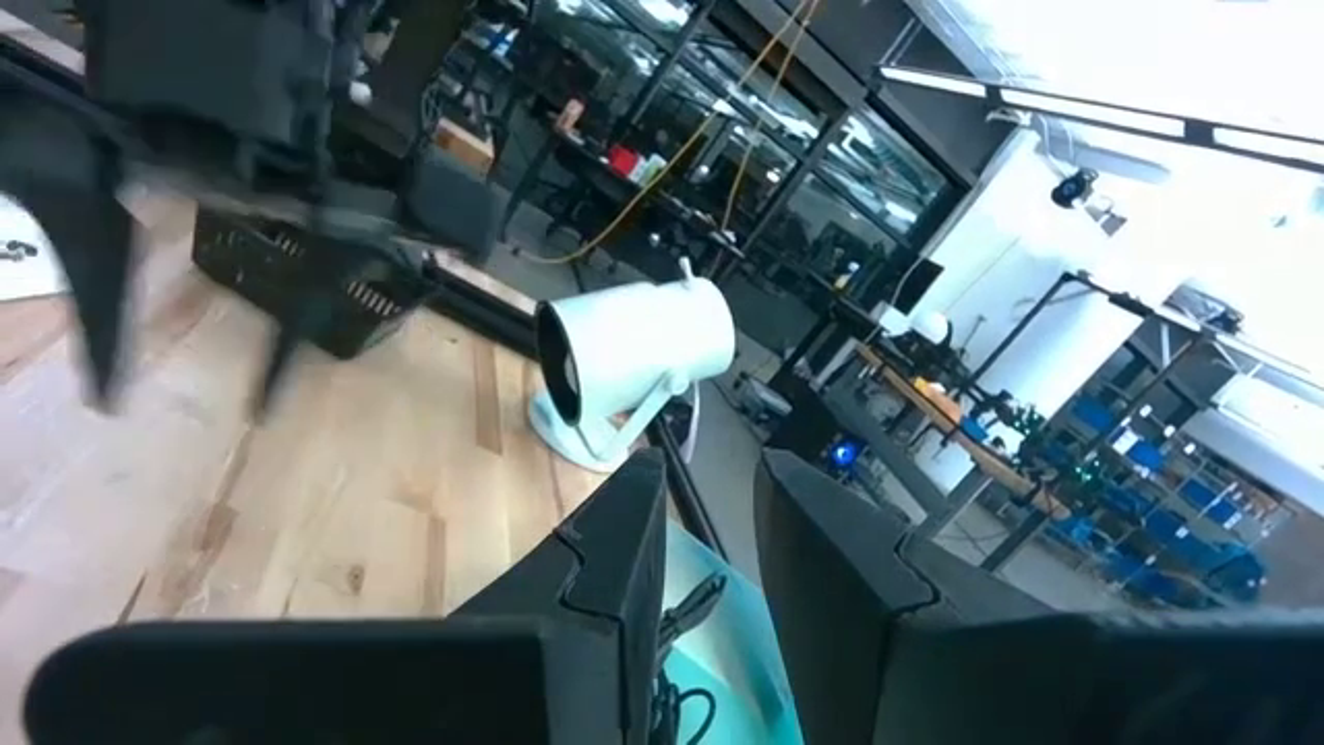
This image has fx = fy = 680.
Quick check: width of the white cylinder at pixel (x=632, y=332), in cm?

~8.9 centimetres

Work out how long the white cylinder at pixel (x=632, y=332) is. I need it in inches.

~6.7 inches

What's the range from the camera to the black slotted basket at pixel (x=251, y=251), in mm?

~462 millimetres

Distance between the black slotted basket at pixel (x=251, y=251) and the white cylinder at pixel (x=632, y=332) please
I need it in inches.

~10.9 inches

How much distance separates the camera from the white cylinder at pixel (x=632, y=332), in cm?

~54.6 centimetres

